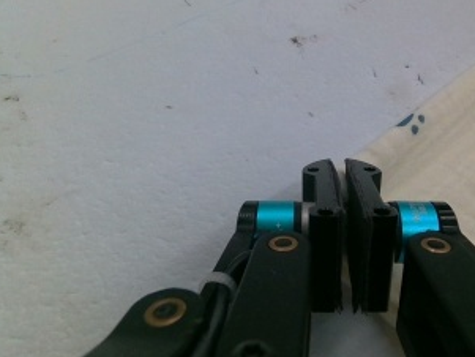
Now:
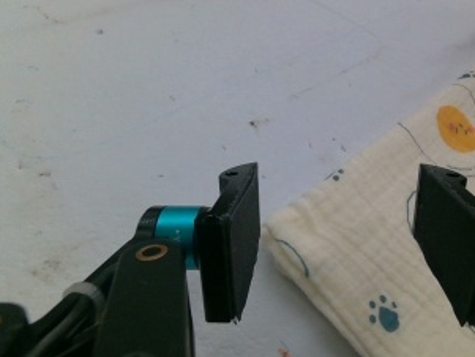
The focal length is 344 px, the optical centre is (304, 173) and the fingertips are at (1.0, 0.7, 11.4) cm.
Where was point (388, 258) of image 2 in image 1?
out of view
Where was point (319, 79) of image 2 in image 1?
out of view
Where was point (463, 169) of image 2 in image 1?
out of view
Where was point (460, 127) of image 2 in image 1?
out of view
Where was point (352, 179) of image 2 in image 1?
[436, 130]
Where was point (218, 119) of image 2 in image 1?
[249, 33]
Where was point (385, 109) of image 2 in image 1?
out of view
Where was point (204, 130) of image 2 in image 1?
[229, 47]
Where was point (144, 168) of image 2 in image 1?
[146, 96]
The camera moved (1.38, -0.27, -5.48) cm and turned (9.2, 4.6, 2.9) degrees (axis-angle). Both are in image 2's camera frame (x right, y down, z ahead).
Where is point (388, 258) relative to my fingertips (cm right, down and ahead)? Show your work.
Match in image 1: out of view, so can't triangulate
Depth ≈ 17.1 cm
Right of the camera = (x − centre x) × depth / focal length = (388 − 304) × 17.1 / 344 = 4.2 cm
Down from the camera = (y − centre y) × depth / focal length = (258 − 173) × 17.1 / 344 = 4.2 cm
Offset = (right, down, depth) − fingertips = (4.2, 4.2, 17.1) − (1.0, 0.7, 11.4) = (3.2, 3.5, 5.7) cm
Would the fingertips close on that exact spot? no
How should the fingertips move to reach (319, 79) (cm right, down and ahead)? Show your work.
Match in image 1: out of view, so can't triangulate
Depth ≈ 26.1 cm
Right of the camera = (x − centre x) × depth / focal length = (319 − 304) × 26.1 / 344 = 1.1 cm
Down from the camera = (y − centre y) × depth / focal length = (79 − 173) × 26.1 / 344 = -7.1 cm
Offset = (right, down, depth) − fingertips = (1.1, -7.1, 26.1) − (1.0, 0.7, 11.4) = (0.1, -7.8, 14.7) cm
Would the fingertips close on that exact spot? no
